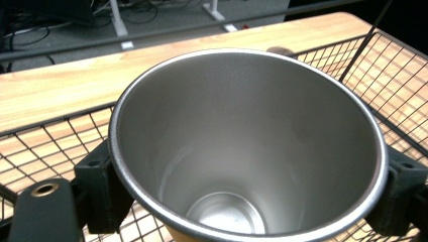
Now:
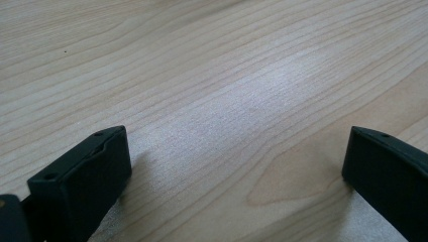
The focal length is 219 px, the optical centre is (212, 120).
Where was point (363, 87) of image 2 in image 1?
out of view
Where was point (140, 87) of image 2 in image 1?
out of view
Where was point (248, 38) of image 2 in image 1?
out of view
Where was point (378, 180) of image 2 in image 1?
on the gripper
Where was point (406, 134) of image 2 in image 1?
out of view
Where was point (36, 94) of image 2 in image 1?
out of view
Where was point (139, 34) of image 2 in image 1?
out of view
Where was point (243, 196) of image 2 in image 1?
out of view
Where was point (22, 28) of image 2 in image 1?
out of view
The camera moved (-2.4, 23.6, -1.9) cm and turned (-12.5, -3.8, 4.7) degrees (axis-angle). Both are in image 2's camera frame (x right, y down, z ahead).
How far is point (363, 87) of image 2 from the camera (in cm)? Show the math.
Same point in image 1: out of view, so can't triangulate
Depth ≈ 11.7 cm
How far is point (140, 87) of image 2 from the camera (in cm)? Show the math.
Same point in image 1: out of view, so can't triangulate
Depth ≈ 11.7 cm
